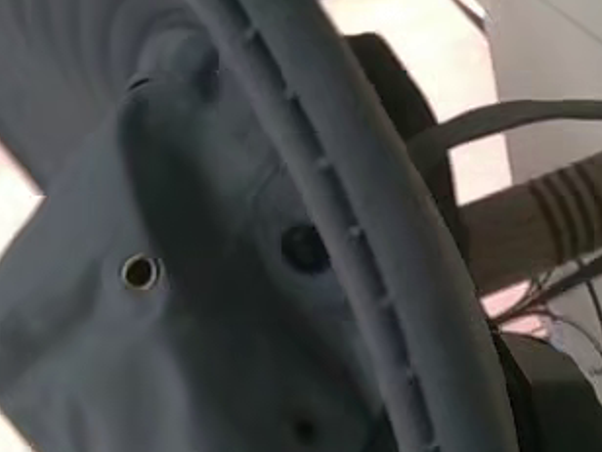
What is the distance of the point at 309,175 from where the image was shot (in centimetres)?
6.0

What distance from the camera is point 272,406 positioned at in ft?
0.339

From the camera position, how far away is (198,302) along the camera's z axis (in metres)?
0.105

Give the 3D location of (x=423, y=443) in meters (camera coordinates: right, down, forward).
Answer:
(0.009, 0.016, 0.056)

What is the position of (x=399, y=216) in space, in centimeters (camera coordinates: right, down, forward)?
(0.8, -0.1, 5.8)

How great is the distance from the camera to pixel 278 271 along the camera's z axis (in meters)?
0.112

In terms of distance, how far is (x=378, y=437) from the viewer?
0.071 metres

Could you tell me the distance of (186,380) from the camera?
10.3 centimetres

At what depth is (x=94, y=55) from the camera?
0.468ft

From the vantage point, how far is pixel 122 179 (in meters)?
0.106

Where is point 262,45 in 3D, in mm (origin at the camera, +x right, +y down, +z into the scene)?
(-3, -14, 61)

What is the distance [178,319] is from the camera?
0.341 feet
